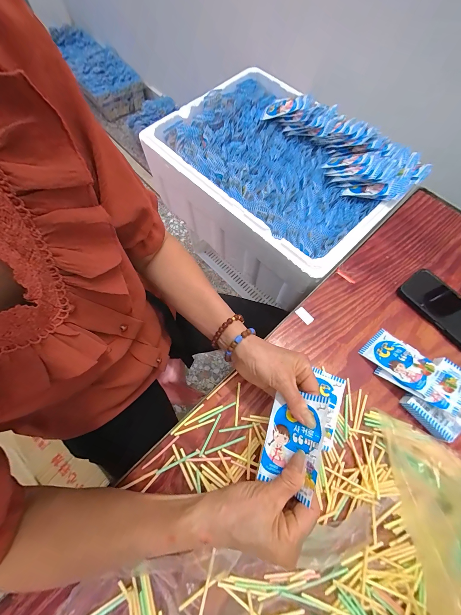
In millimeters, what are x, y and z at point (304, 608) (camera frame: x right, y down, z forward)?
(87, 356, 275)

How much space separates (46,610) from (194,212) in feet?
2.35

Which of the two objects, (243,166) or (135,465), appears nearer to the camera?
(135,465)

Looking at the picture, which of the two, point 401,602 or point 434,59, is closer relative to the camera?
point 401,602

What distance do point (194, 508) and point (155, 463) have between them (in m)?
0.13

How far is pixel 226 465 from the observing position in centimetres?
32.6

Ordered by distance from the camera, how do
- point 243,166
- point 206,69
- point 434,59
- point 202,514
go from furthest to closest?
point 206,69
point 243,166
point 434,59
point 202,514

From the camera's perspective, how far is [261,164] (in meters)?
0.59

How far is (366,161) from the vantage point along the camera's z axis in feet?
1.64

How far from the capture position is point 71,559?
0.22 m

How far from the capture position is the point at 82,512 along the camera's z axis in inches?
9.50

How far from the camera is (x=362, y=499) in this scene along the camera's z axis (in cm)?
30.7

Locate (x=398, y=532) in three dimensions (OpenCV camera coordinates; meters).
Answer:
(0.217, 0.290, 0.301)

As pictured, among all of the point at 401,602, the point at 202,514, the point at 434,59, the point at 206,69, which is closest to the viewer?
the point at 202,514

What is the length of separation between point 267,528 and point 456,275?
0.53 metres

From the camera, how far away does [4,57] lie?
141 millimetres

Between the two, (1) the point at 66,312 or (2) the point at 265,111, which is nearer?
(1) the point at 66,312

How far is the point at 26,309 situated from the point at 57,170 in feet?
0.35

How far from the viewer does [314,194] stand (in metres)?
0.56

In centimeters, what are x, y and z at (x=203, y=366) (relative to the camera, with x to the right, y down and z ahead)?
(-11.6, 24.9, 98.8)

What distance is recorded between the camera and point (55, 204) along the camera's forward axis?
184 mm

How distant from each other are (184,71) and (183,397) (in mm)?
1501

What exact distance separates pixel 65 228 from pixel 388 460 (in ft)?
1.58
